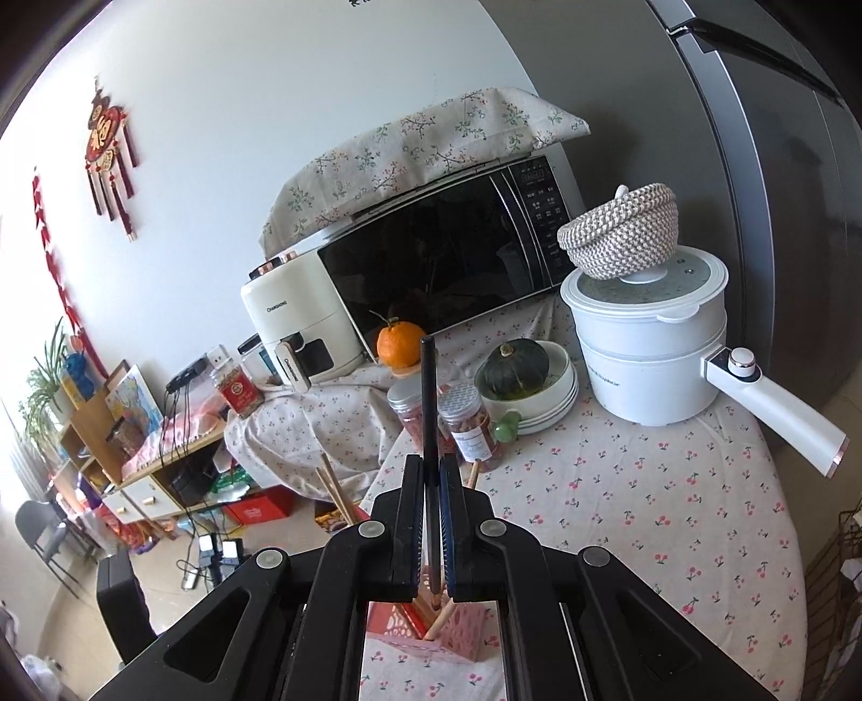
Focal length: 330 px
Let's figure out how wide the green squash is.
10.2 cm
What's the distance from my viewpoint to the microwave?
54.9 cm
